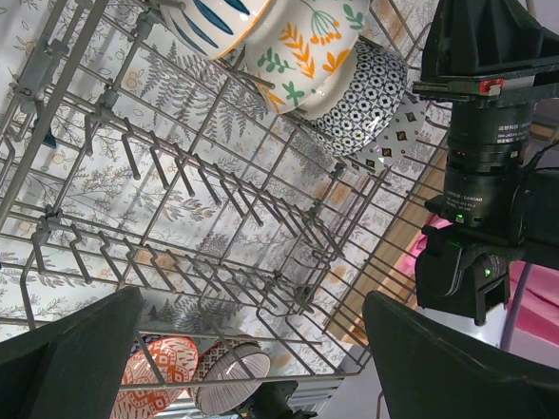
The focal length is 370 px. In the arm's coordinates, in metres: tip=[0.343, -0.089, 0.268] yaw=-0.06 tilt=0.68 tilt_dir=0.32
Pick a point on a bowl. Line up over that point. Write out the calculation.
Bowl: pixel (213, 24)
Going straight down, the gripper lands at: (92, 120)
Gap right in the image ≈ 0.066 m
Gap up in the image ≈ 0.068 m
Image right, in the arm's axes = (cos(yaw), sin(yaw)) = (cos(-0.06), sin(-0.06)) = (0.998, -0.060)
Image up, in the arm's axes = (-sin(yaw), cos(yaw)) = (0.060, 0.998)
Move = gap right × image right + gap up × image up = 0.066 × (0.998, -0.060) + 0.068 × (0.060, 0.998) = (0.070, 0.064) m
Target = tip + move = (0.343, -0.089) + (0.070, 0.064) = (0.413, -0.025) m
Length of the move = √(0.070² + 0.064²) = 0.095 m
Already lined up (within 0.02 m)? 0.095 ≥ 0.02, so no
